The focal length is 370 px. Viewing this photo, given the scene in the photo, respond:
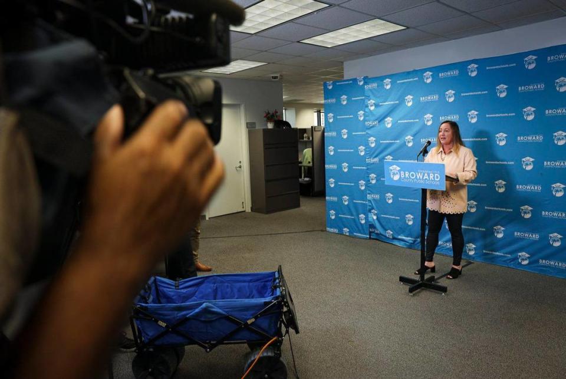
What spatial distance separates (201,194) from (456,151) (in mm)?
3830

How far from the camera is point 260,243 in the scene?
17.3 feet

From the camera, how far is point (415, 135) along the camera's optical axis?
4652 mm

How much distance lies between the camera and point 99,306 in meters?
0.35

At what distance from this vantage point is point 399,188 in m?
4.89

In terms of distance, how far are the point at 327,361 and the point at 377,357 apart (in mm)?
337

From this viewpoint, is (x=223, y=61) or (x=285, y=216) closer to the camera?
(x=223, y=61)

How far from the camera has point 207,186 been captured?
389mm

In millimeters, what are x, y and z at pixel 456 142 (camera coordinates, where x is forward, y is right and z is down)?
(3771, 1757, -473)

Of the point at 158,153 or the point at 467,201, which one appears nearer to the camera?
the point at 158,153

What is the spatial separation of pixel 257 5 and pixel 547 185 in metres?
3.40

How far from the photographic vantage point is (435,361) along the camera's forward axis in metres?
2.40

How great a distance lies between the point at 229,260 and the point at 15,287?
4327mm

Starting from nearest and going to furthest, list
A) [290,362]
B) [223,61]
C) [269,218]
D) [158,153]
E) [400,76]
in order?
[158,153], [223,61], [290,362], [400,76], [269,218]

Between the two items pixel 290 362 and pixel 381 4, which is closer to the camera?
pixel 290 362

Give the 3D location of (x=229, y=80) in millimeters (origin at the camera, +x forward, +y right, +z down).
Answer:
(7254, -1042, -2130)

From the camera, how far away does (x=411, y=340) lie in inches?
104

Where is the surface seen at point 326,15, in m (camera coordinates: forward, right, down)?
(3.77, 0.44, -1.77)

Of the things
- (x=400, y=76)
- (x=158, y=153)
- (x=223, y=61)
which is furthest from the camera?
(x=400, y=76)

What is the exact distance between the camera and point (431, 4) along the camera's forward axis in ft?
11.6

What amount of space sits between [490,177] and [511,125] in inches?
23.0

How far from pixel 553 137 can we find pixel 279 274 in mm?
3185

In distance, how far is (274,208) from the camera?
24.7 ft
